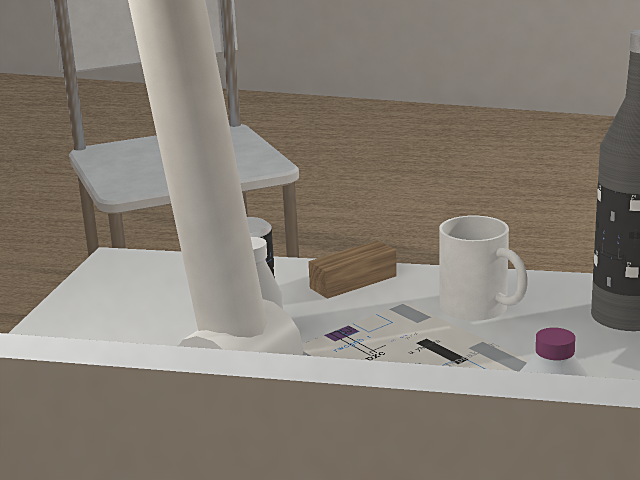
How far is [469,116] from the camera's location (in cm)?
433.0

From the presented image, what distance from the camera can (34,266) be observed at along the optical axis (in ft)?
10.347

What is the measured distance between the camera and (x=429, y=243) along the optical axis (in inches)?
125.14

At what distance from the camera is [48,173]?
3.917 meters

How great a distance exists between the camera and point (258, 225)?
110.7cm

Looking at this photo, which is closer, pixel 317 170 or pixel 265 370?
pixel 265 370

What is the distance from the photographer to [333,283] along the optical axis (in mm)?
1254

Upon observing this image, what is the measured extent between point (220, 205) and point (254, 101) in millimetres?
3891

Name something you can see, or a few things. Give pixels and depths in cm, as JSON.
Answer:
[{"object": "block", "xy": [352, 269], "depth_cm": 126.3}]

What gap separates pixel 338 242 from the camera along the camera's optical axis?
3216 mm

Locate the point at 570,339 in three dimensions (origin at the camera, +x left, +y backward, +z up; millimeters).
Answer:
(-193, -861, -77)

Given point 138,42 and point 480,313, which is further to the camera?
point 480,313

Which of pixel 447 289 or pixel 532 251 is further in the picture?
pixel 532 251

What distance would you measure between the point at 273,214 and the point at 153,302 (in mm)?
2185

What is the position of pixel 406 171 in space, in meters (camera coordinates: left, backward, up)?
(-0.291, -3.764, 0.230)

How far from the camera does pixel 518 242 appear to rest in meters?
3.156

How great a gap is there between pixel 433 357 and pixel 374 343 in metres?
0.067

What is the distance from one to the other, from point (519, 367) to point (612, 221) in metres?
0.175
